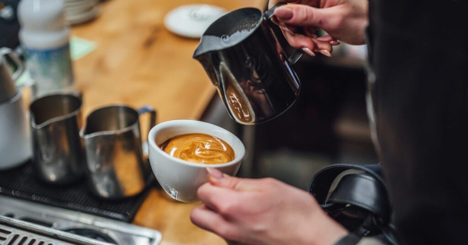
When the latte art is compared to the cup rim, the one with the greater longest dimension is the cup rim.
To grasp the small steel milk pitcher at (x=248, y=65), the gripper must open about 90 millimetres.
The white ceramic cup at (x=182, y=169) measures 89 millimetres across.
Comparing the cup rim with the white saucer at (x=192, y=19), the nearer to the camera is the cup rim.
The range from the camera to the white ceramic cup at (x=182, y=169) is 657 millimetres.
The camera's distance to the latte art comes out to 707 millimetres.
